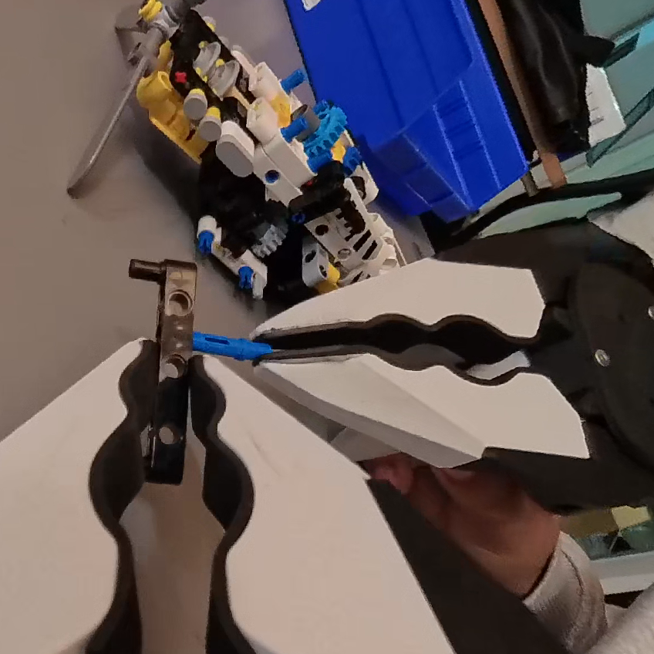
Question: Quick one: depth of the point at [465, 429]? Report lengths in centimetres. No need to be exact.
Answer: 17 centimetres

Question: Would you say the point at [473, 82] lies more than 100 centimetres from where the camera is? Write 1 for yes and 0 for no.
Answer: 0

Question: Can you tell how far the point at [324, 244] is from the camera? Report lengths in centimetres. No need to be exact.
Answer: 27 centimetres

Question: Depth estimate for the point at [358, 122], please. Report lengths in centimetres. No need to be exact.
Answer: 48 centimetres

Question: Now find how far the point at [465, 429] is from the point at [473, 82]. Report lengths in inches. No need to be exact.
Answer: 22 inches

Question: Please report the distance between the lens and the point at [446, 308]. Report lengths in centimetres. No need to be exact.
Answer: 19 centimetres

